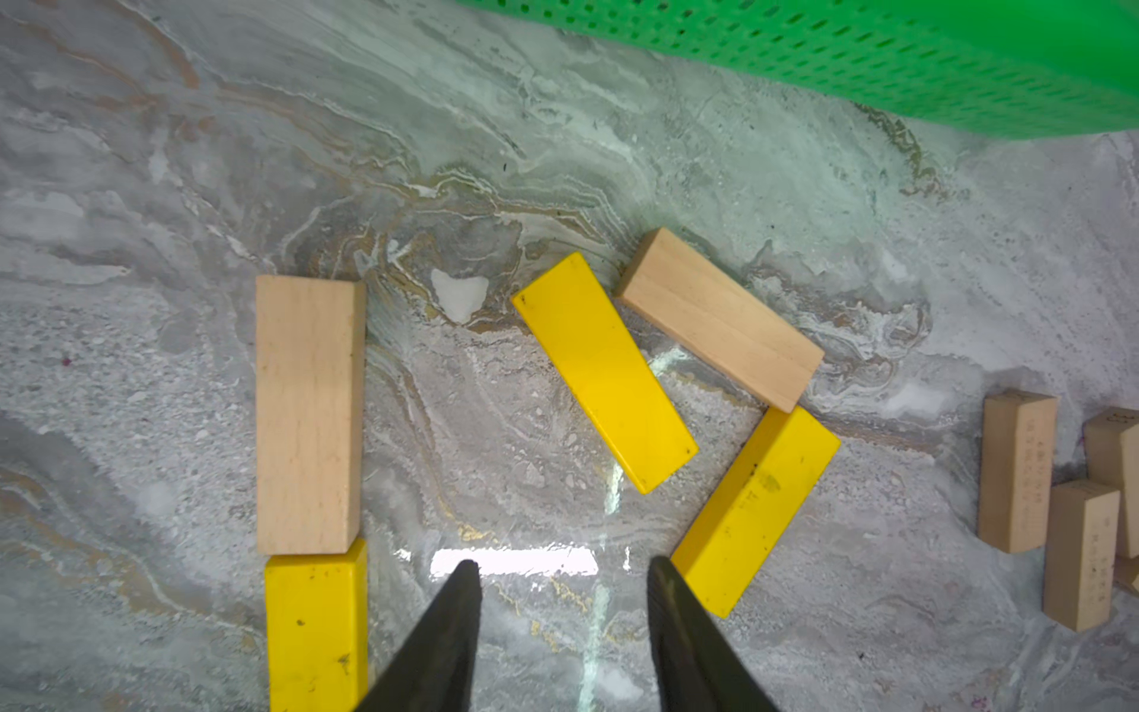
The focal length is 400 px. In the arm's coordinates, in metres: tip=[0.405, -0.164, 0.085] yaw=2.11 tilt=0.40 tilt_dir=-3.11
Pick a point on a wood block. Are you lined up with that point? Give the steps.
Wood block: pixel (306, 412)
Going straight down, the gripper lands at: (529, 458)
Gap right in the image: about -0.076 m
Gap up in the image: about 0.027 m
Image right, in the arm's axes = (cos(yaw), sin(yaw)) = (cos(2.11), sin(2.11)) = (-0.513, 0.858)
Image up, in the arm's axes = (-sin(yaw), cos(yaw)) = (-0.858, -0.513)
Move = gap right * image right + gap up * image up = -0.076 * (-0.513, 0.858) + 0.027 * (-0.858, -0.513) = (0.016, -0.079) m
Target = tip + move = (0.405, -0.164) + (0.016, -0.079) = (0.421, -0.243) m
Distance to move = sqrt(0.016^2 + (-0.079)^2) = 0.081 m
Lined up (within 0.02 m)? 0.081 >= 0.02, so no
